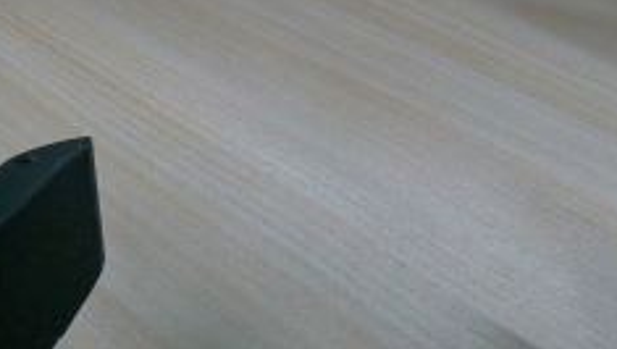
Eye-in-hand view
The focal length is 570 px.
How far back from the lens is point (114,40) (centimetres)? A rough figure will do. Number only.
17

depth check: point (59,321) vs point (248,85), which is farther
point (248,85)

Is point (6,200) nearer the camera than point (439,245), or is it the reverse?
point (6,200)

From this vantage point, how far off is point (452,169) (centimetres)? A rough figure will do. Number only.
14

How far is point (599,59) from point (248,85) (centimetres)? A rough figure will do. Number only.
10

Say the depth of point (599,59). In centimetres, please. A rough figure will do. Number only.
16

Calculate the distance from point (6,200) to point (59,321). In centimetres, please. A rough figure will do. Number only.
2

